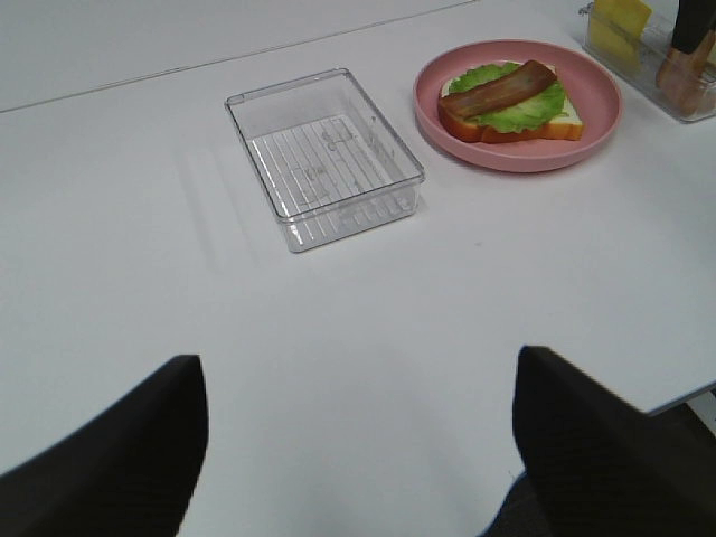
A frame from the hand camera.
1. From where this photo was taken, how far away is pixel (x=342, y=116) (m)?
Somewhere near 0.608 metres.
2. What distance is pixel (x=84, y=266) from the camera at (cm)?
It's roughly 47.6 centimetres from the lens.
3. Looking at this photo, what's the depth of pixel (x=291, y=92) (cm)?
Around 57.5 centimetres.
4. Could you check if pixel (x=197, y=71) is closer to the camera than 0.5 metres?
no
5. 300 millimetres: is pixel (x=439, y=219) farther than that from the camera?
yes
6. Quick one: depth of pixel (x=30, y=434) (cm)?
About 37.8 centimetres.
